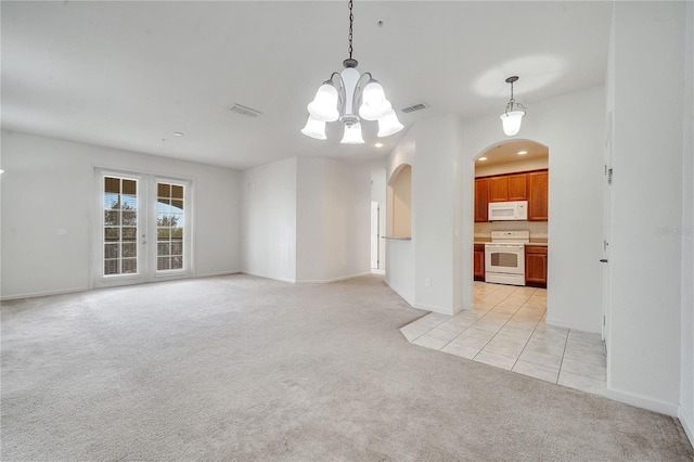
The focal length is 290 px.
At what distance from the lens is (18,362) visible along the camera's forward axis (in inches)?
102

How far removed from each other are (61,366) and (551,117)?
5.82 meters

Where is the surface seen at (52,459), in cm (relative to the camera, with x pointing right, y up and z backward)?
(-152, -118, -149)

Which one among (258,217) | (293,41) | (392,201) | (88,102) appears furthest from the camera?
(258,217)

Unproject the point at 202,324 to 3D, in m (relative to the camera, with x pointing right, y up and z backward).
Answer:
(-1.84, -1.19, -3.67)

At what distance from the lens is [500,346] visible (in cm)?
298

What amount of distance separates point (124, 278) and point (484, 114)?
754cm

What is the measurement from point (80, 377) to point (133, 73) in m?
2.96

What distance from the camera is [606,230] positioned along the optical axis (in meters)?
2.97

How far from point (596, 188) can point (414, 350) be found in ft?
9.38

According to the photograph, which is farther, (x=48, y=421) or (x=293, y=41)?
(x=293, y=41)

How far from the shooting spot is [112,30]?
242 cm

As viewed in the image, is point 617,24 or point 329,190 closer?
point 617,24

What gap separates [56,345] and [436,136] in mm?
5186

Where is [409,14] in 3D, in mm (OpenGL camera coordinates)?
(475, 1650, -2199)

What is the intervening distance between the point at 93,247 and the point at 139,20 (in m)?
5.29

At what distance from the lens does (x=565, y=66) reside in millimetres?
2908

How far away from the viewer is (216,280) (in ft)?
22.6

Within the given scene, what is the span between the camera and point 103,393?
2.12 metres

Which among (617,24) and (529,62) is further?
(529,62)

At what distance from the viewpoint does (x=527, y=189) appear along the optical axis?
6383 millimetres

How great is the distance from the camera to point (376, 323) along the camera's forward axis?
3.71 metres

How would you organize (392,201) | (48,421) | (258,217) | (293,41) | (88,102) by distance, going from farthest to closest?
1. (258,217)
2. (392,201)
3. (88,102)
4. (293,41)
5. (48,421)
